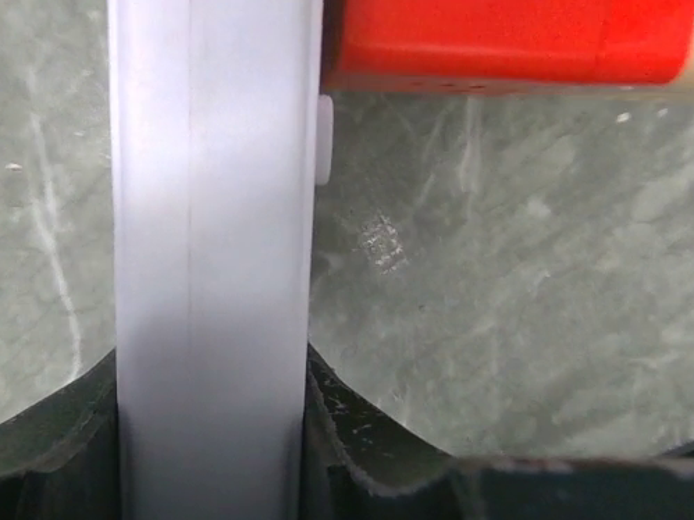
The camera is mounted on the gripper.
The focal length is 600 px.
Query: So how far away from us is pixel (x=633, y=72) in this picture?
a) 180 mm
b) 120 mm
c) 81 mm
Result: b) 120 mm
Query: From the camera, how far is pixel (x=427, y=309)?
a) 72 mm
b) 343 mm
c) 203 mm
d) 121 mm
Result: c) 203 mm
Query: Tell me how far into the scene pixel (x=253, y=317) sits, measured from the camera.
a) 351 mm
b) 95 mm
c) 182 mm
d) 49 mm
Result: b) 95 mm
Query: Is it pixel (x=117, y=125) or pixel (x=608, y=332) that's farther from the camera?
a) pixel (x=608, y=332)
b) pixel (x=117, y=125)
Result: a) pixel (x=608, y=332)
